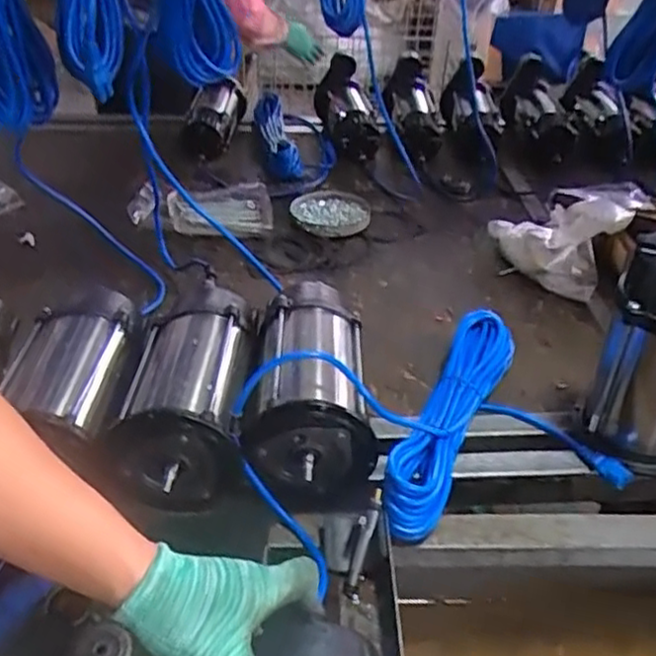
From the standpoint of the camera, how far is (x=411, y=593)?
72.8 cm

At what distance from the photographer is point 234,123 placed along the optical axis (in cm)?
142.5

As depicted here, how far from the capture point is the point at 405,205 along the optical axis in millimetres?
1265

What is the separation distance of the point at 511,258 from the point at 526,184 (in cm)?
27.8

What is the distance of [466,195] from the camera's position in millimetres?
1244

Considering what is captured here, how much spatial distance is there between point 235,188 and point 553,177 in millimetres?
649

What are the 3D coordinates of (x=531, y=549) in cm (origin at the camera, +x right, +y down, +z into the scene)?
(21.0, 23.0, 70.5)

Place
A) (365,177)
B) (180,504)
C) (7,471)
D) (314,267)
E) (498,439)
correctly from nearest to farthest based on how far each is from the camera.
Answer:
(7,471) < (180,504) < (498,439) < (314,267) < (365,177)

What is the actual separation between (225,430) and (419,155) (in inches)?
32.36

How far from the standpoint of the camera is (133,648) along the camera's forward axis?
135.1 cm

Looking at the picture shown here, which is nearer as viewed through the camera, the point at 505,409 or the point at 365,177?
the point at 505,409

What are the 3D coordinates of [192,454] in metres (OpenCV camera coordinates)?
(-0.133, 0.124, 0.664)

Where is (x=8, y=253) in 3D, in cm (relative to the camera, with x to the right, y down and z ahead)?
(-50.4, -11.8, 107.3)

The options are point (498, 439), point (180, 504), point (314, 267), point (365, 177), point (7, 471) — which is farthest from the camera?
point (365, 177)

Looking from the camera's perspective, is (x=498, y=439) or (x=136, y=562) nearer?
(x=136, y=562)

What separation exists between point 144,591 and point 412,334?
617mm

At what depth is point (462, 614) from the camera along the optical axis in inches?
31.95

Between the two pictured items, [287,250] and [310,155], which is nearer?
[287,250]

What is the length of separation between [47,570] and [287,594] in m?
0.164

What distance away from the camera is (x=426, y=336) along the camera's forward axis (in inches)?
38.68

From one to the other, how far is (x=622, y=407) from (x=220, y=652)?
0.520 m

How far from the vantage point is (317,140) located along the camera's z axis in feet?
4.657

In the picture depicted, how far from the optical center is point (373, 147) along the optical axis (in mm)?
1376
